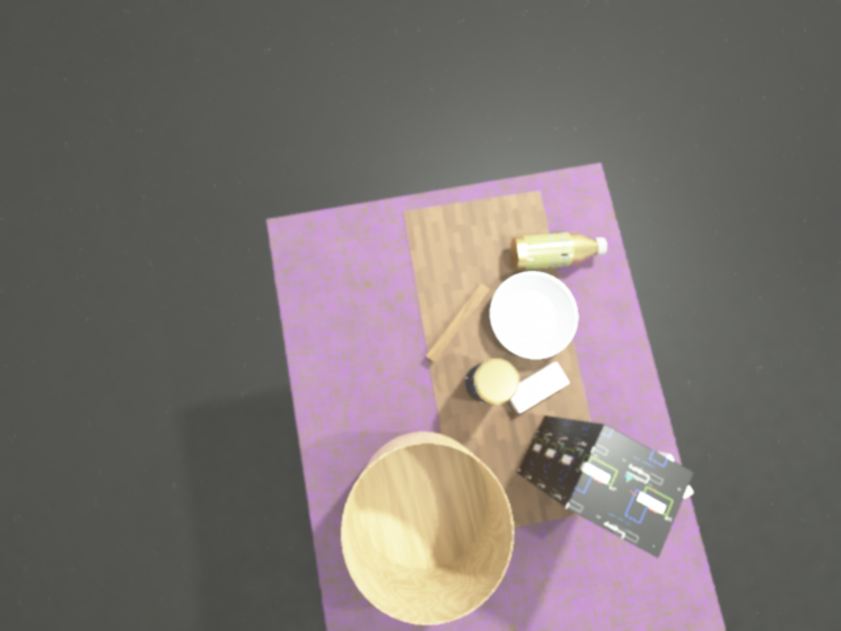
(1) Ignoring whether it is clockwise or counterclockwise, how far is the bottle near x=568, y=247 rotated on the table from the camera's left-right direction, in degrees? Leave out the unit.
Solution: 5
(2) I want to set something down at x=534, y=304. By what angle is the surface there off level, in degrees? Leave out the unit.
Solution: 0
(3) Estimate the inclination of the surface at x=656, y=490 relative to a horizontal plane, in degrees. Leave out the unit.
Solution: 0
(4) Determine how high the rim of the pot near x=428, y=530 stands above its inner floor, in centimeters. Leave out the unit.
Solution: 18
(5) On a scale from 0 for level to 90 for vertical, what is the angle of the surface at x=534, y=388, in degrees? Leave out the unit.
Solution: 0
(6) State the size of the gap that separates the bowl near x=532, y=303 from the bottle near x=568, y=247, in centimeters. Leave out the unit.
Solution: 1
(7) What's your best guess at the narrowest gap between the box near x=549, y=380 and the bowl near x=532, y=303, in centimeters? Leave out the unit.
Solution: 2
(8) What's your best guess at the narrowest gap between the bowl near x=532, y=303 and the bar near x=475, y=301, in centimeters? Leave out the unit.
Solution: 2
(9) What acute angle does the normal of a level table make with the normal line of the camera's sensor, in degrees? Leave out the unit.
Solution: 9
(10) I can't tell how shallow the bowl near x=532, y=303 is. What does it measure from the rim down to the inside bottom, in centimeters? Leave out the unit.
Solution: 3
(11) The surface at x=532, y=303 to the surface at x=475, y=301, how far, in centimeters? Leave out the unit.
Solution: 10
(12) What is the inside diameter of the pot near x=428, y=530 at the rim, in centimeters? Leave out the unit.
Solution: 21
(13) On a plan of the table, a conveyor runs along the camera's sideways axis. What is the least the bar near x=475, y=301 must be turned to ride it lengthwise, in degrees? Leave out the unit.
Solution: 53
